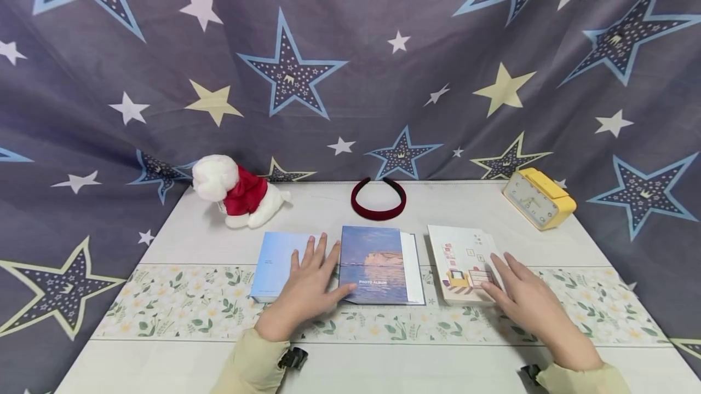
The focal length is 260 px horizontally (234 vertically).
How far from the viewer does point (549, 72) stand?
0.472 meters

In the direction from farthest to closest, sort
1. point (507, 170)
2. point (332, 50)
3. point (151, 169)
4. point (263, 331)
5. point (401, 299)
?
point (507, 170), point (151, 169), point (401, 299), point (332, 50), point (263, 331)

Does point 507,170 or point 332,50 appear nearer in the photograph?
point 332,50

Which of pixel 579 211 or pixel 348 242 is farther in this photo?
pixel 579 211

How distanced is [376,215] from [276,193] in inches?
9.87

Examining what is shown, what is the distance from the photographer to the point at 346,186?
744mm

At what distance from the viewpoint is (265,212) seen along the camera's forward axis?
0.628 meters

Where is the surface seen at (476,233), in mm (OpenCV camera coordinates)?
(264, 90, 583)

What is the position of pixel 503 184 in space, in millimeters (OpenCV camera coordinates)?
(395, -39, 714)

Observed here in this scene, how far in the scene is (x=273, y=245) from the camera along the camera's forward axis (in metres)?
0.544

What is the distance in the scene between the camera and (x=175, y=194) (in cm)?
69.6

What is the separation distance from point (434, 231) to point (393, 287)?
6.29 inches

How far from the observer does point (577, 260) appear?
557 millimetres

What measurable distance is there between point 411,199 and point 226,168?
43.8cm

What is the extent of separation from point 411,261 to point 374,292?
0.369 ft

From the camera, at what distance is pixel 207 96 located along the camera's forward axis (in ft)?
1.782

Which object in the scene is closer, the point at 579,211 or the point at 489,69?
the point at 489,69

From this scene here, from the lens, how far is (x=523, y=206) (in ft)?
2.134

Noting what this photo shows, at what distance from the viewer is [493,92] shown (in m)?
0.549

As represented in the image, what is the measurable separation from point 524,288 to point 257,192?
0.544m

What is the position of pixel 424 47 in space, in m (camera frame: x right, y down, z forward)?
(0.108, -0.268, 0.426)

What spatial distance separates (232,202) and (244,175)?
0.071 m

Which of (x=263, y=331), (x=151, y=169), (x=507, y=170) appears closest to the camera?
(x=263, y=331)
